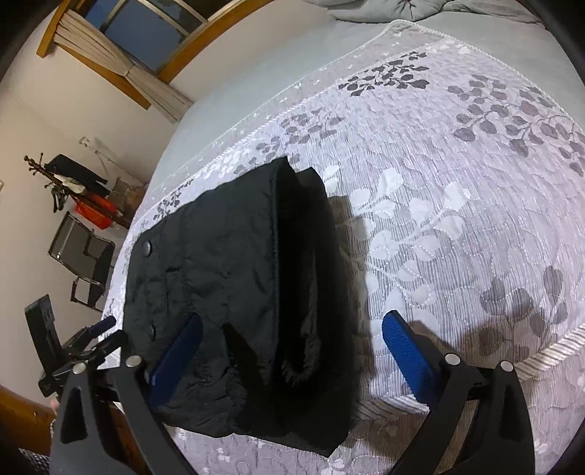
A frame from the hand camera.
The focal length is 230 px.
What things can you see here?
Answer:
Dark folded garment, patterned bedspread, gripper fingers, window, curtain, wooden floor
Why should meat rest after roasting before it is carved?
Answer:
Resting lets the juices settle back into the meat, so less runs out when you cut it.
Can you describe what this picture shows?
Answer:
A dark, folded piece of clothing lies on a bed with a pale, leaf-patterned quilted cover, with gripper fingers at the bottom of the view and a window and other furnishings in the background.
Quick one: the point at 342,209 nearer the lens than the point located at 227,292?
Answer:
No.
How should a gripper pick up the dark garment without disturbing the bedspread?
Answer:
Pinch a raised fold of the dark fabric and lift slowly, taking care not to catch the cover underneath.
Figure out the depth difference between the point at 133,165 and the closer point at 321,319
Answer in a sentence.
Answer:
Compared with the point at 321,319, the point at 133,165 is farther from the lens by 215.0 centimeters.
